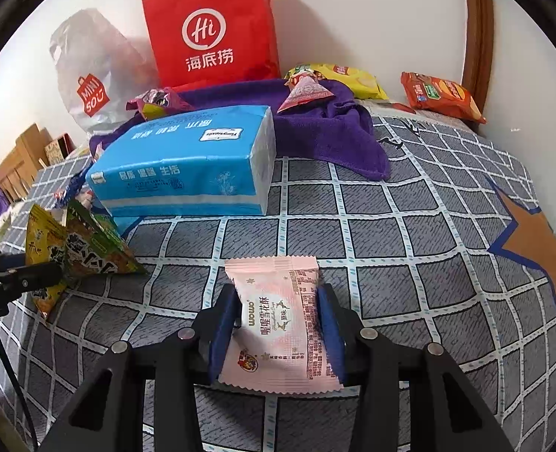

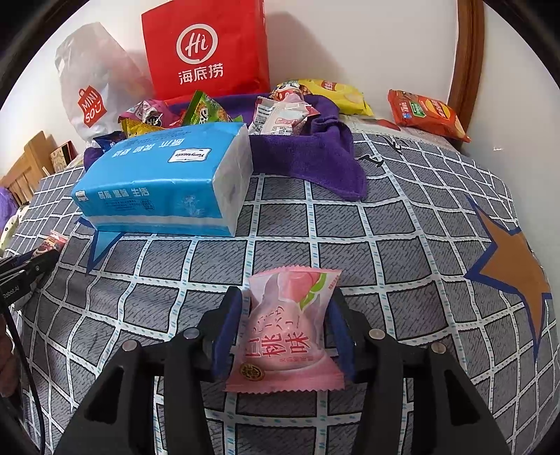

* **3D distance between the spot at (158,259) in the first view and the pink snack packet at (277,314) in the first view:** 10 centimeters
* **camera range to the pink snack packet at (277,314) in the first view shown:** 10 centimeters
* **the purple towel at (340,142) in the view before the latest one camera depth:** 19 centimeters
